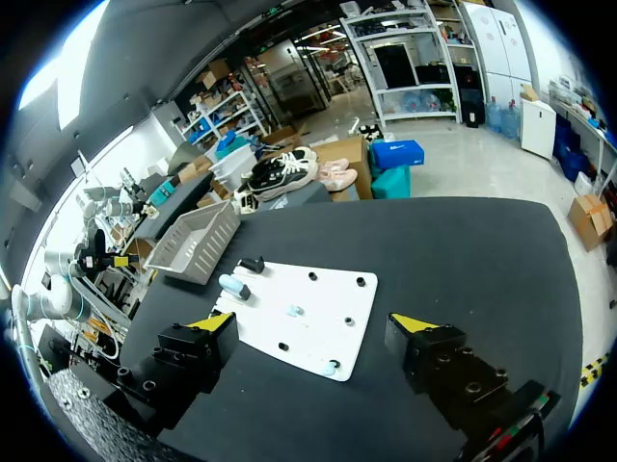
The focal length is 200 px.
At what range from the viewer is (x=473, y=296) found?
0.20m

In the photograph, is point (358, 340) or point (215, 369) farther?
point (358, 340)

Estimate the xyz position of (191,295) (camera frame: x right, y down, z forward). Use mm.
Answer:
(-313, 140, 445)

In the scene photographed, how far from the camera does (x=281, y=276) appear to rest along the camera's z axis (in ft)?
1.17

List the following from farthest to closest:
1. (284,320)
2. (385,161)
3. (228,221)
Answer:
(385,161) > (228,221) > (284,320)

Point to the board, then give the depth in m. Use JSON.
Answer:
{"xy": [318, 294], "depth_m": 0.304}

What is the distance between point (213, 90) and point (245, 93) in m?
0.82

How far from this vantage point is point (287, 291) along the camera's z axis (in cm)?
33.1

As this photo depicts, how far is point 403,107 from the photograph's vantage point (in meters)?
2.25

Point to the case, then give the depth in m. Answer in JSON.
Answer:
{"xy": [231, 284], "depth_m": 0.323}

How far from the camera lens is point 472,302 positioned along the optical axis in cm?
19.8

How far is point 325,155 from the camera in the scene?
121.0 centimetres

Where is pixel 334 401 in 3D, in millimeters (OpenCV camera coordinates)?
(26, 199, 194)

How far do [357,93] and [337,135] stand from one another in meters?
2.95

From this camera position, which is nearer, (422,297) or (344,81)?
(422,297)

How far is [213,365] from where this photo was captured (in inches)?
2.61

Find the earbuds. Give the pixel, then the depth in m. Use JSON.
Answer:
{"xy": [296, 310], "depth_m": 0.279}

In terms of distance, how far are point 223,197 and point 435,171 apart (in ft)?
6.94

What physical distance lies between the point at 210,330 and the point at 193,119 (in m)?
5.18

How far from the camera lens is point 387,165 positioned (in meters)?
1.18
